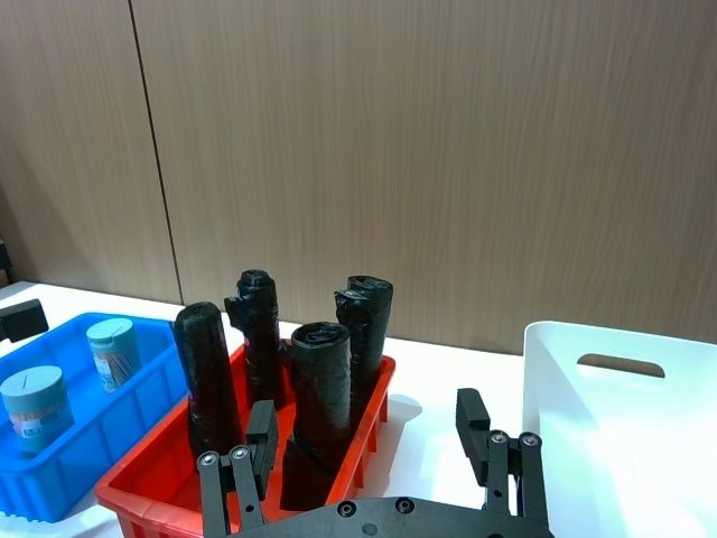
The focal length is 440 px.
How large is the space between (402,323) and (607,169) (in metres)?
0.33

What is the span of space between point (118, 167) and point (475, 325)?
59.5cm

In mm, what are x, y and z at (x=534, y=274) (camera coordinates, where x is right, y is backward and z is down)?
(226, -558, 6)

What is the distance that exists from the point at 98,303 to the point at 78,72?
0.37m

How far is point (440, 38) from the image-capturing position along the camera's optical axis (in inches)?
19.45

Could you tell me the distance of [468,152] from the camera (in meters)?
0.53

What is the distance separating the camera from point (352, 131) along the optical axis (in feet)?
1.85

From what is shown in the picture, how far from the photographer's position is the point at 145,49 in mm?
606

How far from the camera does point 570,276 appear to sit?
545 millimetres

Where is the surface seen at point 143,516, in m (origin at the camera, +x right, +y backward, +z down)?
(-0.144, -0.296, 0.167)

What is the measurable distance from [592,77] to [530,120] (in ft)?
0.23

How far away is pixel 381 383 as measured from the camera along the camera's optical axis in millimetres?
437

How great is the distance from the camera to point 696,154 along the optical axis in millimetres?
457

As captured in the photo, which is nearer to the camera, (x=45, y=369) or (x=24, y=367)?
(x=45, y=369)

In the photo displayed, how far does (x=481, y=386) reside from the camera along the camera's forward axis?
1.795 ft

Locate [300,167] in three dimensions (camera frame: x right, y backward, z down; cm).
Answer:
(-7.6, -60.1, -13.9)

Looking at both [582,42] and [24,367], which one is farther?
[24,367]

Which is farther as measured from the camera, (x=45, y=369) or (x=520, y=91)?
(x=520, y=91)

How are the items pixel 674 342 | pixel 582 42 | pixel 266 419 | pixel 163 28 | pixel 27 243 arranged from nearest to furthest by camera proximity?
1. pixel 266 419
2. pixel 674 342
3. pixel 582 42
4. pixel 163 28
5. pixel 27 243

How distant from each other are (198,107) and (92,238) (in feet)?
1.07

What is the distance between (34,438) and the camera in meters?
0.41

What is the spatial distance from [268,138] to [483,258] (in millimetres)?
330

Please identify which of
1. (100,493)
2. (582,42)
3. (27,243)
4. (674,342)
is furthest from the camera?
(27,243)
